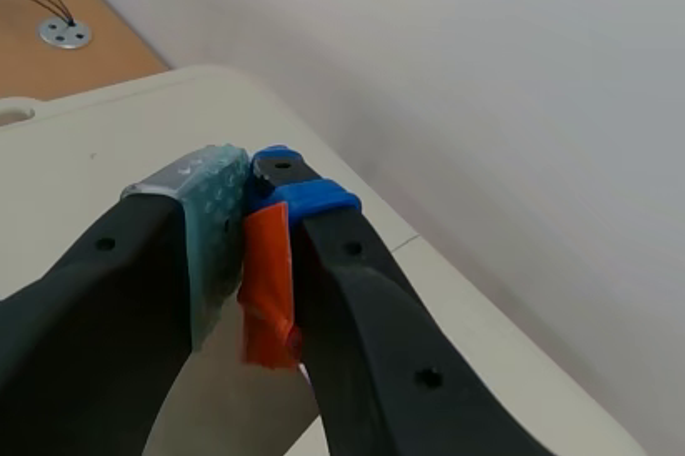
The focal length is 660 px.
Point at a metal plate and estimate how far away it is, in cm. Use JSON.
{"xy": [59, 34], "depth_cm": 96.1}
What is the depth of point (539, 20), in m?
0.577
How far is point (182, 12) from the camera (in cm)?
92.4
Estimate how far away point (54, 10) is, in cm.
99.7
